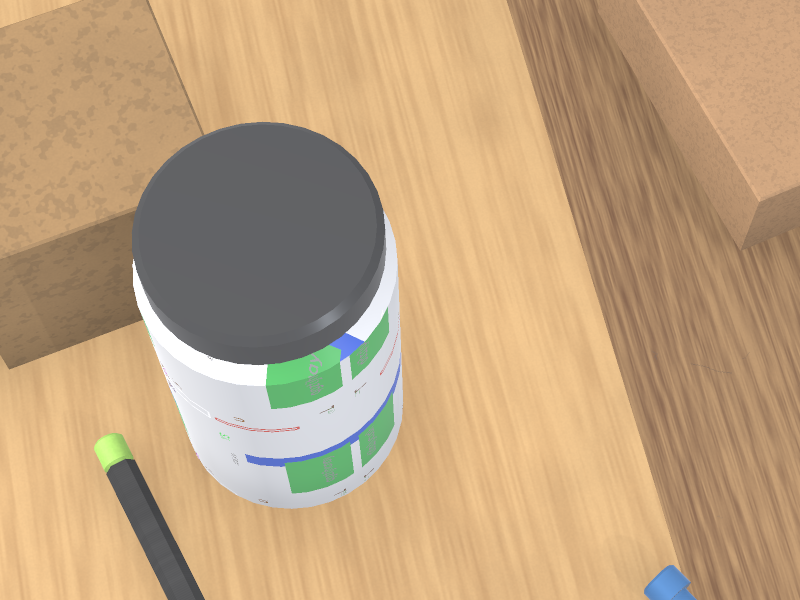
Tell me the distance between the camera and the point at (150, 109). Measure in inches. 19.0
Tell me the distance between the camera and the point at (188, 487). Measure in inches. 20.0
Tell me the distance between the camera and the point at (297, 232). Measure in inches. 15.8
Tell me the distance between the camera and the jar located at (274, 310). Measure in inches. 15.5
